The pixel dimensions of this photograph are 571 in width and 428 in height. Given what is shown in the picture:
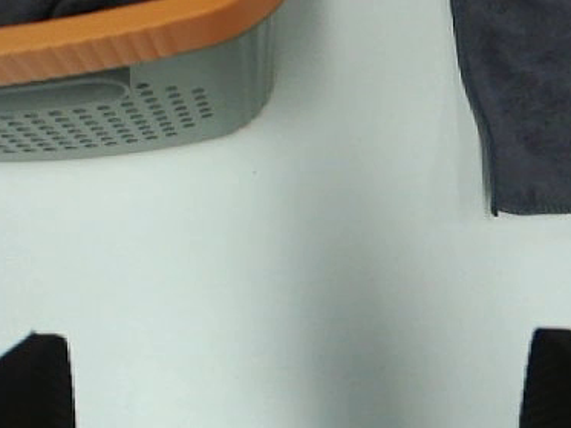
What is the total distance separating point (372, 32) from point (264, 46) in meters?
0.140

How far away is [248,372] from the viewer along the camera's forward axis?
40.6 centimetres

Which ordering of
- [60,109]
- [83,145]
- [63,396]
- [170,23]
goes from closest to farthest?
[63,396] → [170,23] → [60,109] → [83,145]

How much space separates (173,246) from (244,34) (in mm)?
169

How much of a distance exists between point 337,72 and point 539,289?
16.6 cm

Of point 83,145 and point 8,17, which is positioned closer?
point 8,17

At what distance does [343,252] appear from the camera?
41.8 cm

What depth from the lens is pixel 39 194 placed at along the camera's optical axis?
1.394 feet

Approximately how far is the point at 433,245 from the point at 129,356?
0.176m

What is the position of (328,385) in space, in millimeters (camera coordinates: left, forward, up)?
(-23, 405, -91)

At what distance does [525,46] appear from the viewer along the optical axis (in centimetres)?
43.7

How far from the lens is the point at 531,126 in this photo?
1.405 ft

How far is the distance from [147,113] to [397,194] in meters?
0.152

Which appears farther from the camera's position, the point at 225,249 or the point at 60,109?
the point at 225,249

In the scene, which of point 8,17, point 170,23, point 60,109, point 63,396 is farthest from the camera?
point 8,17

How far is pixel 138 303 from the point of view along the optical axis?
41.4cm

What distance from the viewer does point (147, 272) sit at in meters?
0.417

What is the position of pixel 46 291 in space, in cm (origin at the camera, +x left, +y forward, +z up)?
(12.9, 41.5, -4.2)

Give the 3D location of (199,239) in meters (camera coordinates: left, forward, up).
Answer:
(0.047, 0.420, -0.014)

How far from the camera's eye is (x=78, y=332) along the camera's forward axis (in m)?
0.411

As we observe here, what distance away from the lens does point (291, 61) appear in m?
0.438

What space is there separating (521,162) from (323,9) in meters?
0.145
